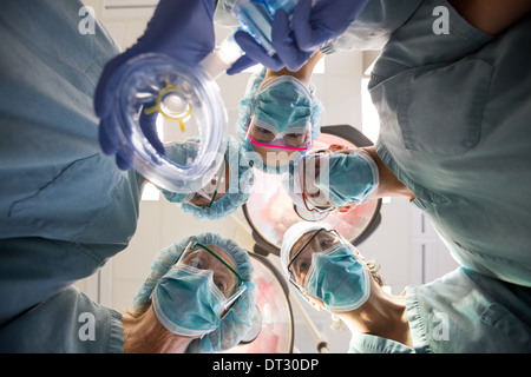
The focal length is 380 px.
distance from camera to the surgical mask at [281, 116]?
around 28.7 inches
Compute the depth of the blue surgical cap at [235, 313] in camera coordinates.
around 27.5 inches
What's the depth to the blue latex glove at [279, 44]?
around 17.5 inches
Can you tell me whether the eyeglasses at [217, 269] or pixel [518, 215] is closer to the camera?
pixel [518, 215]
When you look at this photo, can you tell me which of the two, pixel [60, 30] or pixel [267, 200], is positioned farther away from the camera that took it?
pixel [267, 200]
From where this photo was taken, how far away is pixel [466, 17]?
around 17.6 inches
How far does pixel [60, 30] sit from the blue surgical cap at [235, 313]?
around 20.6 inches
